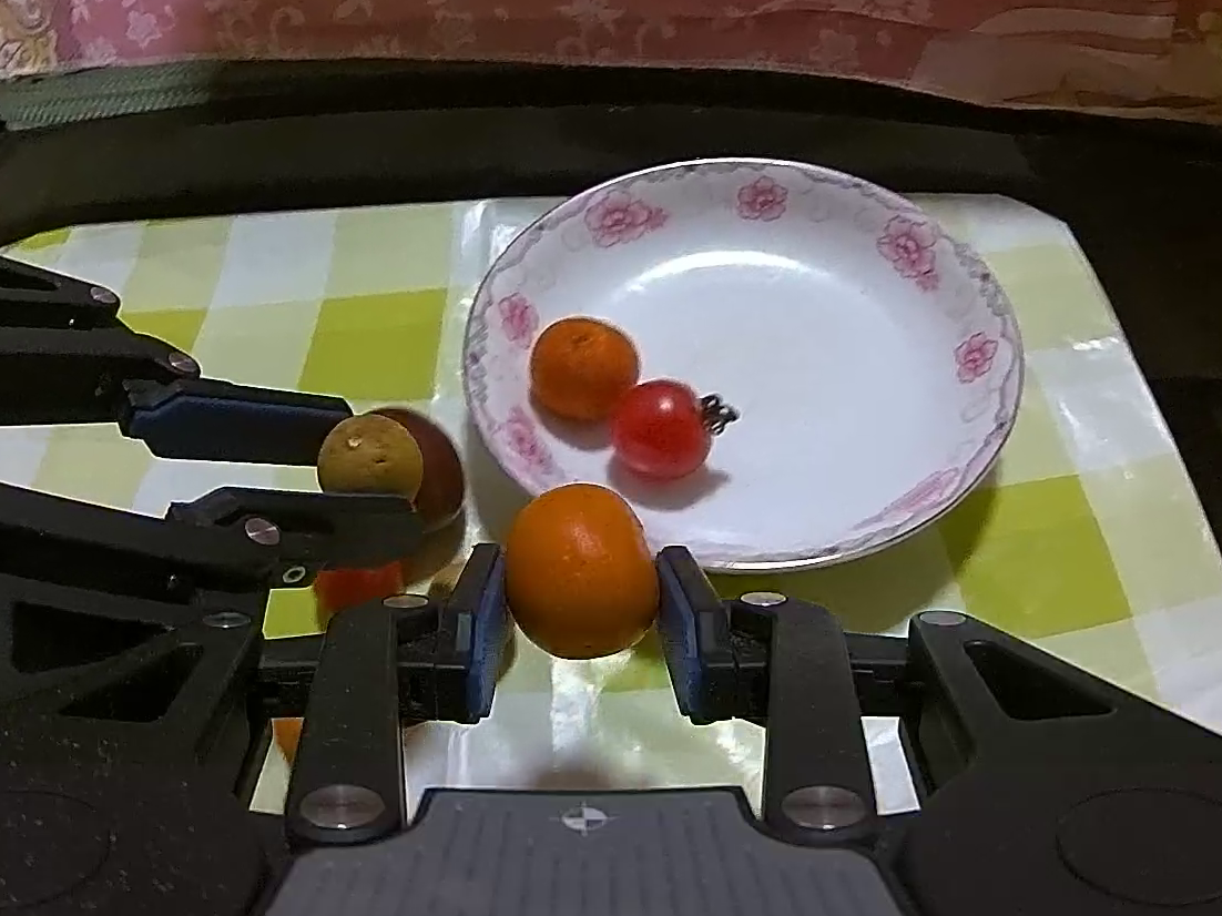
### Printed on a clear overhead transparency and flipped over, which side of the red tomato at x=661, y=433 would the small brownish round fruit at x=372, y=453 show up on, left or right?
right

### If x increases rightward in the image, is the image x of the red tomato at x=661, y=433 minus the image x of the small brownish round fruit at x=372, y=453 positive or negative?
positive

